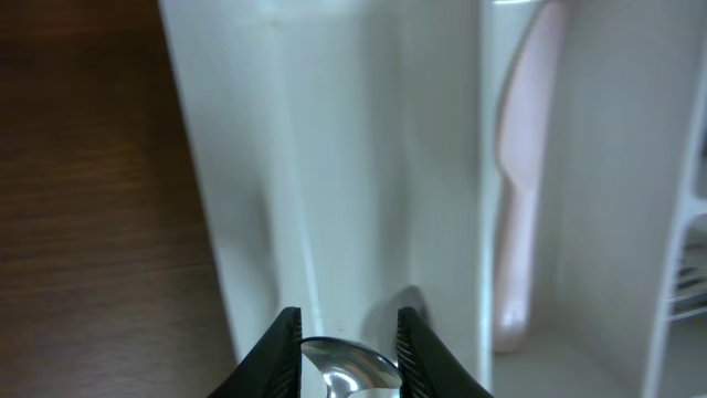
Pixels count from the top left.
how far away is the point at column 587, row 377 from the camera in this shot
Roughly is fine. Reply in plain English. Close to 18 centimeters.
how far away is the point at column 230, row 206 from the camera in this shot
Roughly is fine. Reply in plain English. Close to 16 centimeters.
how far away is the pale knife at column 519, row 166 from the camera in this shot
Roughly is fine. Reply in plain English. Close to 18 centimeters.
how far away is the point at column 156, row 90 from the camera in this shot
Roughly is fine. Reply in plain English. Close to 14 centimeters.
how far away is the point at column 358, row 52 from the camera in this shot
Roughly is fine. Reply in plain English. Close to 15 centimeters.
how far away is the point at column 538, row 45 from the camera in this shot
Roughly is fine. Reply in plain English. Close to 16 centimeters.
Judge whether the point at column 288, row 202 lies more than 40 centimeters away from the camera. no
depth of the point at column 378, row 40
Roughly is fine. Reply in plain English. Depth: 15 centimeters.
